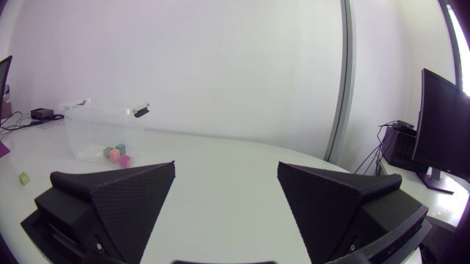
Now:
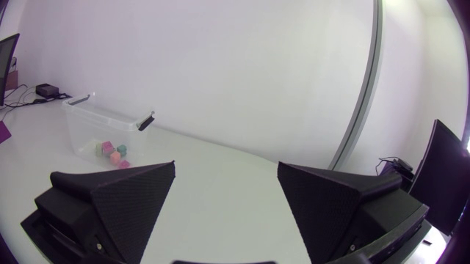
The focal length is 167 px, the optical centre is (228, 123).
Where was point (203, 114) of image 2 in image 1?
[197, 110]
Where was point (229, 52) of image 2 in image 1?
[212, 48]
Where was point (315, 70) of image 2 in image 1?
[296, 51]
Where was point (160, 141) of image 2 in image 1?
[158, 140]
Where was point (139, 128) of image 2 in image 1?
[136, 114]
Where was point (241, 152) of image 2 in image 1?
[240, 142]
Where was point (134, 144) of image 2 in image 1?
[132, 134]
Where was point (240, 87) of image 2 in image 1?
[228, 79]
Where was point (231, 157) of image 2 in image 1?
[231, 146]
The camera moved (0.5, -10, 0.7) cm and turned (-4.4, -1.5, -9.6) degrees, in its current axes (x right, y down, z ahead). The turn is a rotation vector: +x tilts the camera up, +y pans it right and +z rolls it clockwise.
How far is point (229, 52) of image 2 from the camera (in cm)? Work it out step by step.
Same point in image 1: (212, 48)
Lens distortion: too large to triangulate
Estimated depth ~ 69.1 cm
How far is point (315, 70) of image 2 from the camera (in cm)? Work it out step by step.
Same point in image 1: (296, 51)
Lens distortion: too large to triangulate
Estimated depth ~ 71.1 cm
